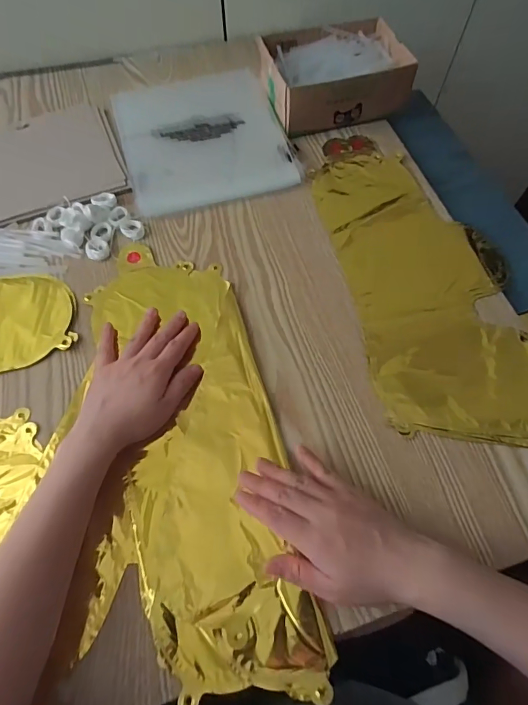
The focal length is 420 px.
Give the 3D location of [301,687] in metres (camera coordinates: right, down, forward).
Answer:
(0.027, 0.241, 0.312)

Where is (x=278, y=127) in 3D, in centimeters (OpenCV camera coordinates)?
(2.0, -30.8, 55.8)

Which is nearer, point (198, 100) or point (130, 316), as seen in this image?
point (130, 316)

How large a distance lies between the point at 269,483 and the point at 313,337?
0.533ft

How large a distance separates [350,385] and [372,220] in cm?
21.8

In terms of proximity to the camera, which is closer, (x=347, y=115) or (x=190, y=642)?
(x=190, y=642)

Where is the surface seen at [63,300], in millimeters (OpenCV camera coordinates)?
(-218, -58, 459)

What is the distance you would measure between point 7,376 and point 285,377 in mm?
279

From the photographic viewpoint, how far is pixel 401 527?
32.5cm

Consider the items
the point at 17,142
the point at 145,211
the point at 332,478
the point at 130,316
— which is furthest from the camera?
the point at 17,142

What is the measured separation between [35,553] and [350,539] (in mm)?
233

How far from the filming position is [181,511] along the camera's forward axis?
14.56 inches

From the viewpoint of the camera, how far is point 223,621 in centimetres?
33.3

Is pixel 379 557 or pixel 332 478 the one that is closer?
pixel 379 557

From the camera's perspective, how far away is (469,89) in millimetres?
1497

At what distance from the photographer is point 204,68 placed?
647 mm

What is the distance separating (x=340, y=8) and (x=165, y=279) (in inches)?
30.56

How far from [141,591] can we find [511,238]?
21.88 inches

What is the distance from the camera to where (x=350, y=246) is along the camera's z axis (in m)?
0.49

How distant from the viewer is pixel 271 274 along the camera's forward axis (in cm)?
47.7

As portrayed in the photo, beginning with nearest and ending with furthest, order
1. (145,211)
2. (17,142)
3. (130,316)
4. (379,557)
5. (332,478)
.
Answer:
1. (379,557)
2. (332,478)
3. (130,316)
4. (145,211)
5. (17,142)

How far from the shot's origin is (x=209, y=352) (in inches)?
16.89

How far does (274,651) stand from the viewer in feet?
1.06
